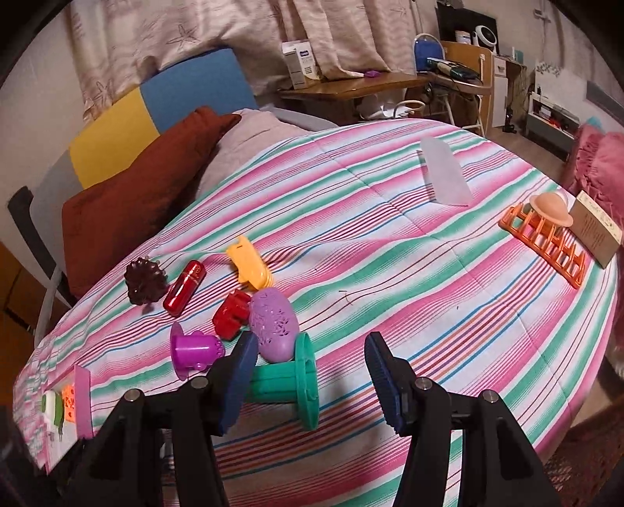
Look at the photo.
<question>Tell me the distance from the viewpoint to the spot at column 502, row 317.</question>
<answer>Roughly 15.9 cm.</answer>
<question>Let me know the depth of the spot at column 365, row 431.</question>
<answer>It's 14.3 cm away.</answer>
<question>Am I right that the spot at column 299, row 344 is closer to the camera than the spot at column 455, row 412, or not? (yes/no)</question>
<answer>no</answer>
<question>Camera distance of the spot at column 326, row 300?</question>
<answer>Depth: 22.1 cm.</answer>
